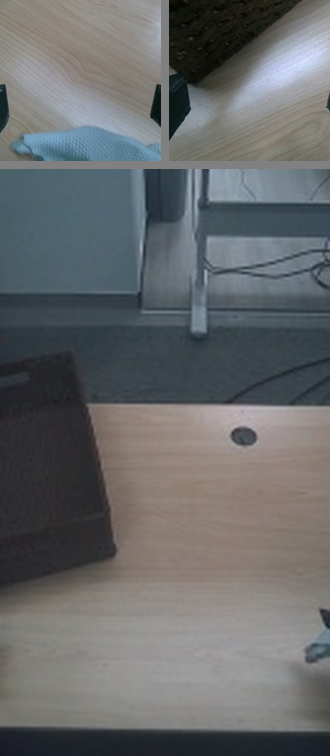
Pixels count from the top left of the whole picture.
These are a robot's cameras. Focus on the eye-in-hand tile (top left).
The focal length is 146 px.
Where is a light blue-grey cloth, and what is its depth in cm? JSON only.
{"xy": [92, 143], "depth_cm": 15.2}
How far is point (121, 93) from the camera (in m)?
0.191
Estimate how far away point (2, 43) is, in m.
0.237
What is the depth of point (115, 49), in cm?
22.9
